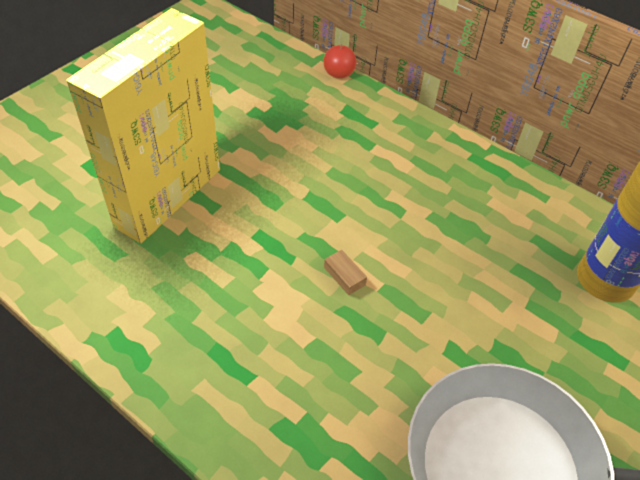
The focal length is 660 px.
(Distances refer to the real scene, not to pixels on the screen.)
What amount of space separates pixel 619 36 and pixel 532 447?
75.8 cm

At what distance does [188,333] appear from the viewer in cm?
90.5

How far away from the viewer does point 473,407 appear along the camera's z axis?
0.850 m

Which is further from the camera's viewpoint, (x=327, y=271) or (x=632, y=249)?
(x=327, y=271)

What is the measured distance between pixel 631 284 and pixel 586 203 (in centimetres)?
20.0

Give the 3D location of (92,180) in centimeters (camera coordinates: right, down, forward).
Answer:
(-37.2, -9.7, 107.4)

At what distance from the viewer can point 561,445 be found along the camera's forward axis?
0.824 m

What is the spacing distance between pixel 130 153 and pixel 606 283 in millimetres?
689

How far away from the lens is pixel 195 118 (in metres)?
0.968

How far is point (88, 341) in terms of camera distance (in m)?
0.891

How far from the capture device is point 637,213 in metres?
0.838

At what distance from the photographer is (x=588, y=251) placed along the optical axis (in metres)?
0.962

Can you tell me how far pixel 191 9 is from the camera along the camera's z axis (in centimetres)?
138.9

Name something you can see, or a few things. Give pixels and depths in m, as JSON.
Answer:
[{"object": "block", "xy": [345, 272], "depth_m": 0.955}]

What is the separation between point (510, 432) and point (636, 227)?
31.0 cm

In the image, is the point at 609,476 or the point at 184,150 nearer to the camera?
the point at 609,476

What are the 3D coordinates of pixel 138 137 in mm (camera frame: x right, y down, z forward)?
(-241, -136, 874)

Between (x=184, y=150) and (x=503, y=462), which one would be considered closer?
(x=503, y=462)
